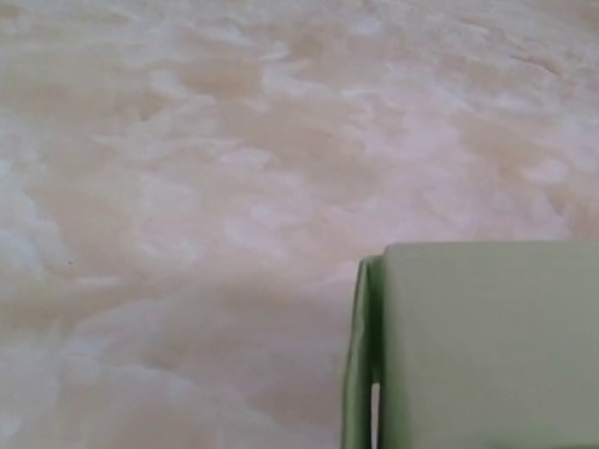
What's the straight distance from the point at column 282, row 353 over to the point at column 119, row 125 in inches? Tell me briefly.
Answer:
Just about 5.1 in.
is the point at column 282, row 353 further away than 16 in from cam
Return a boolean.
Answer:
false
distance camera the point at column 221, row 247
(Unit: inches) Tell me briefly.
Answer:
Close to 9.5 in.
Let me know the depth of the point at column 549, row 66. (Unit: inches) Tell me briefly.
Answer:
Maybe 15.0 in.
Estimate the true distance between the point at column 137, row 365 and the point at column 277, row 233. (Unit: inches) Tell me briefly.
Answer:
approx 2.9 in
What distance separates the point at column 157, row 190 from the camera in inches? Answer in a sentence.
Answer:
I'd say 10.3 in.
